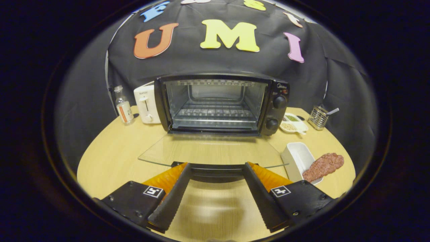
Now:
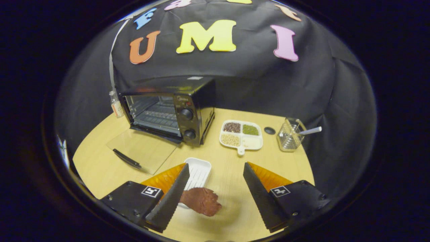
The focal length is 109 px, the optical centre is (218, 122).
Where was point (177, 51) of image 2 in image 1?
[201, 45]
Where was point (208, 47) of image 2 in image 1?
[235, 45]
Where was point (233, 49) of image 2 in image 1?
[258, 50]
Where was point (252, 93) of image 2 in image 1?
hidden
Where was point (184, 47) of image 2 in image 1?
[210, 43]
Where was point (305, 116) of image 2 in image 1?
[309, 107]
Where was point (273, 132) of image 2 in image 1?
[303, 119]
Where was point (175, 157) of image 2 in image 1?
[262, 151]
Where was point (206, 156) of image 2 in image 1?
[282, 142]
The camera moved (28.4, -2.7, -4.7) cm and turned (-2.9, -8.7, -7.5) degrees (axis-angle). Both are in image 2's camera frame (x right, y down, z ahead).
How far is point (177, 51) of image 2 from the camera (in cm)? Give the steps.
Match in image 1: (201, 45)
Lens distortion: too large to triangulate
Depth by eye ≈ 48.0 cm
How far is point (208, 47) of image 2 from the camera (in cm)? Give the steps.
Match in image 1: (235, 45)
Lens distortion: too large to triangulate
Depth by eye ≈ 46.2 cm
